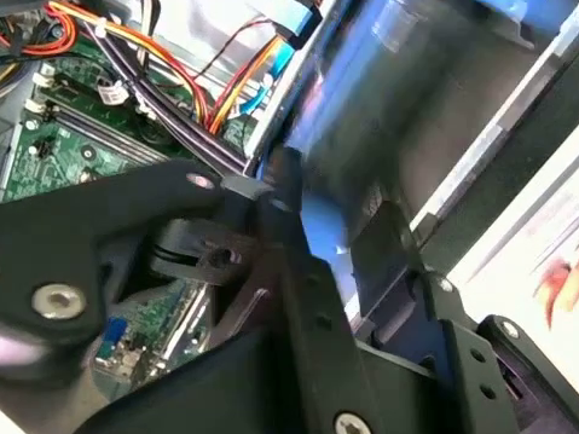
Between point (x=47, y=198) and the disk at pixel (x=398, y=77), the more distant from the lens is the disk at pixel (x=398, y=77).
In this image, the depth of point (x=571, y=125) is roughly 0.177 metres.
From the lens, point (x=42, y=334) is about 0.062 metres away.
The z-distance from the camera to point (x=371, y=341) is 0.125 metres.
The z-distance from the camera to point (x=177, y=220) is 0.100 metres.
The camera sees point (x=374, y=416) at a depth of 0.068 metres.
The vector from the disk at pixel (x=398, y=77) to point (x=374, y=416) has a length of 0.157 metres.
